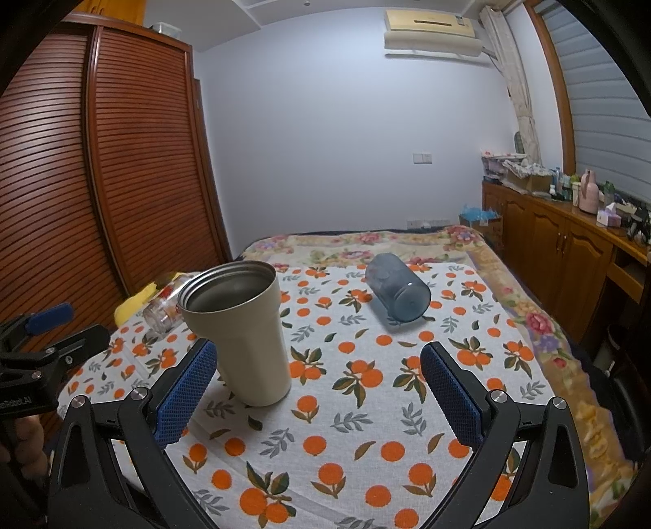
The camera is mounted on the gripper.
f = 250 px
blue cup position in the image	(x=399, y=291)
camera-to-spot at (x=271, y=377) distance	0.216m
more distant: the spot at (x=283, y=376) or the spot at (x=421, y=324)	the spot at (x=421, y=324)
